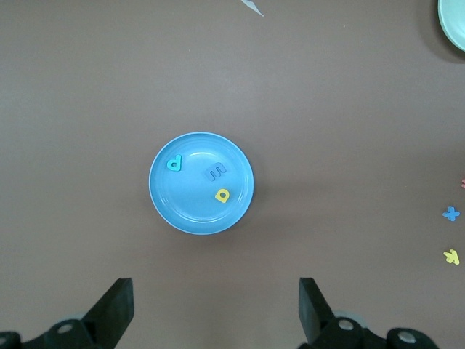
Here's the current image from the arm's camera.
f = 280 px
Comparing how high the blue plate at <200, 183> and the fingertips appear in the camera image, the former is higher.
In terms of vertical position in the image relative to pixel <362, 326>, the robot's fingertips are further up.
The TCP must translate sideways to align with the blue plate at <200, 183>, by 6 cm to the left.
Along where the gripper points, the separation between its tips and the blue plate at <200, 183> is 39 cm.
